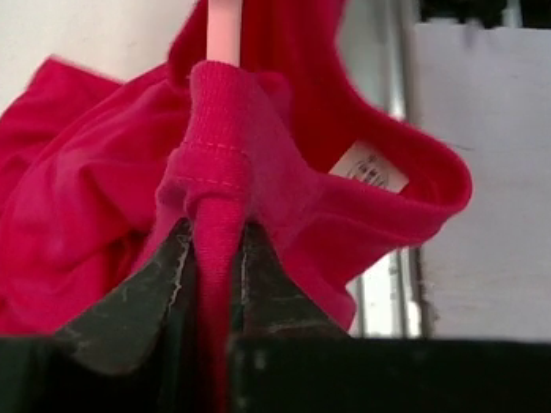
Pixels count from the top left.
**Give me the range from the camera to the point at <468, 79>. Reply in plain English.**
45.4 centimetres.

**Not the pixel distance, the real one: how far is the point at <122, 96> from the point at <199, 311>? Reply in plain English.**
Around 28.1 centimetres, point to point.

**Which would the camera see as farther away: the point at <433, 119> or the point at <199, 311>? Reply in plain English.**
Looks like the point at <433, 119>.

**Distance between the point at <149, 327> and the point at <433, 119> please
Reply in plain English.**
roughly 39.0 centimetres

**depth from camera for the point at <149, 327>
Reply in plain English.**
Maybe 8.5 centimetres.

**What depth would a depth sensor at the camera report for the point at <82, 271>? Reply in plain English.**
Maybe 33.1 centimetres.

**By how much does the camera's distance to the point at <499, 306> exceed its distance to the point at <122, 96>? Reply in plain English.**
Roughly 6.0 centimetres farther from the camera.

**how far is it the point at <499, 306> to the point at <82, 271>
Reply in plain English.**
Around 27.2 centimetres.

